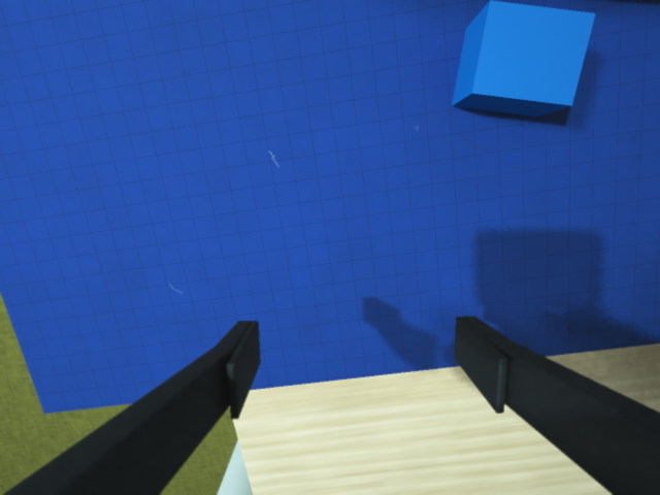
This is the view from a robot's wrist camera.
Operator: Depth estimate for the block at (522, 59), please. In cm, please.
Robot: 17.2
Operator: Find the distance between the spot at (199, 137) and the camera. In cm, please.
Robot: 21.4
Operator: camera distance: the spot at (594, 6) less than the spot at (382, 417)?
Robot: yes
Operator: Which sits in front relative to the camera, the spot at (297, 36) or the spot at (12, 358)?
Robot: spot at (297, 36)
